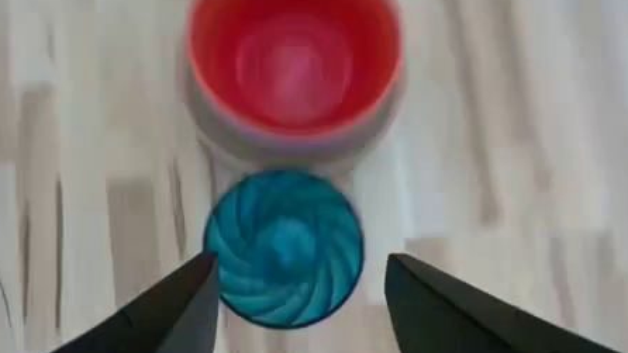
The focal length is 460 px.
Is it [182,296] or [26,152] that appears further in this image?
[26,152]

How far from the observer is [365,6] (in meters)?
0.289

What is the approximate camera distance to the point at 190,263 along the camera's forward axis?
0.311 ft

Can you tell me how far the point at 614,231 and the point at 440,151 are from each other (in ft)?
0.514

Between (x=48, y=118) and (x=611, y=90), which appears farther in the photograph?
(x=611, y=90)

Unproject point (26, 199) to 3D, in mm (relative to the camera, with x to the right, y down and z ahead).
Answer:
(-231, 18, 342)

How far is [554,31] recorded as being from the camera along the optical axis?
1.301 feet

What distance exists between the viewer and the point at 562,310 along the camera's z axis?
388mm

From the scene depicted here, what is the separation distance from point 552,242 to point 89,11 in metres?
0.417

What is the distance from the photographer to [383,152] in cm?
37.7

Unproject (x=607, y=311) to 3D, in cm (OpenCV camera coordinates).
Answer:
(23.7, 11.0, 39.3)

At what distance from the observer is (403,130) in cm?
38.0

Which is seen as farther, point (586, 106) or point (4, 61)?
point (586, 106)

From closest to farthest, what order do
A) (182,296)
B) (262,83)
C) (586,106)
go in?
(182,296), (262,83), (586,106)

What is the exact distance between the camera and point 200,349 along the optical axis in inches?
3.27

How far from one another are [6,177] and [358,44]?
0.950ft

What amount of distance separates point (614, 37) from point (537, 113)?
0.288 feet

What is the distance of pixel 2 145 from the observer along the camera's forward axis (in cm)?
34.2

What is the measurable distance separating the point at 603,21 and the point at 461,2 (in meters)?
0.116

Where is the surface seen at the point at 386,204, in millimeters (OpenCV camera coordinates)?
(57, 23, 375)

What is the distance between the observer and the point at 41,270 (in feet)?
1.120

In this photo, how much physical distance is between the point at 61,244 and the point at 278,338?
7.48 inches

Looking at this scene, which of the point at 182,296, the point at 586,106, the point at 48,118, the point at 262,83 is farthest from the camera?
the point at 586,106
